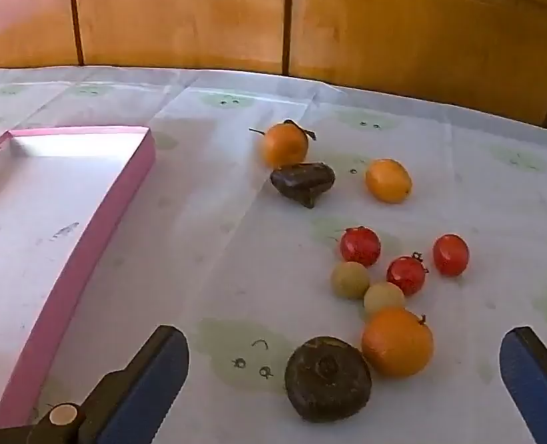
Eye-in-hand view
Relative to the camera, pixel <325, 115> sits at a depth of 17.3 inches.
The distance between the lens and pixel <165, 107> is 17.8 inches.
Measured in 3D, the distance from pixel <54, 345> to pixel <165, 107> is 12.3 inches.
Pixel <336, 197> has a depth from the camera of 13.1 inches.
